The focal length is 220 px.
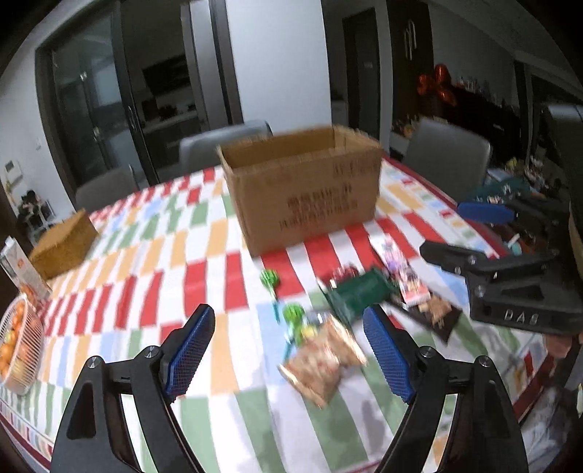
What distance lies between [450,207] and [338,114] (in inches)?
134.40

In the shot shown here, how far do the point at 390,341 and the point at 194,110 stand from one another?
138.54 inches

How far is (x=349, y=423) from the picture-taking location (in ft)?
0.551

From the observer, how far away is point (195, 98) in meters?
1.258

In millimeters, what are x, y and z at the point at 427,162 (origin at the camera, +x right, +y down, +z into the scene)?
(574, -355, 749)

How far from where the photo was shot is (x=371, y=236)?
370mm

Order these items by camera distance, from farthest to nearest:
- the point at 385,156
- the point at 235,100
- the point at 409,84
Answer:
the point at 409,84 → the point at 235,100 → the point at 385,156

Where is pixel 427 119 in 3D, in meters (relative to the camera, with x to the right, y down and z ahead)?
(0.587, -0.542, 0.700)

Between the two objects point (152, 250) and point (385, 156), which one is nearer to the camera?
point (152, 250)

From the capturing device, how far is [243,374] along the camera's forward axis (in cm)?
22.1

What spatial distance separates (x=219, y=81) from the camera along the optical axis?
111.8cm

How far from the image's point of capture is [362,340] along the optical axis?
0.783ft

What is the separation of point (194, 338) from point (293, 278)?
0.240 meters

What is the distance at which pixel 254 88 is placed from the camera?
3.677 ft

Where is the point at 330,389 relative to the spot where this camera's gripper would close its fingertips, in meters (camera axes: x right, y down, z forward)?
(0.041, 0.105, 0.057)

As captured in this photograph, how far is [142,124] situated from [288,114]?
300.3cm

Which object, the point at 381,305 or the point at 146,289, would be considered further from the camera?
the point at 146,289

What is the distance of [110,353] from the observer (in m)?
0.233

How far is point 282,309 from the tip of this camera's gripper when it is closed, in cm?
16.1

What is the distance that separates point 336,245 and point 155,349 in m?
0.322

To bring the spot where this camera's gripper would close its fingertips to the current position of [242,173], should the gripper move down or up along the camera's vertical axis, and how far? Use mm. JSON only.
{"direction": "up", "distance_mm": 124}

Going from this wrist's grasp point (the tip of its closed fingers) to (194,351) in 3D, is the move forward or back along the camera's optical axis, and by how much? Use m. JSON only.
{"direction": "back", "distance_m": 0.046}

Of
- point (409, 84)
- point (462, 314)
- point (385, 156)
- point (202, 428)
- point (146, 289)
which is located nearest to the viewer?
point (202, 428)

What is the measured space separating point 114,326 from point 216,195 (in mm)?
392

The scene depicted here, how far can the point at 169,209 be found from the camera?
0.523 m

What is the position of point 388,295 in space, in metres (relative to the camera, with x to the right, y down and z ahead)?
(0.125, 0.059, 0.255)
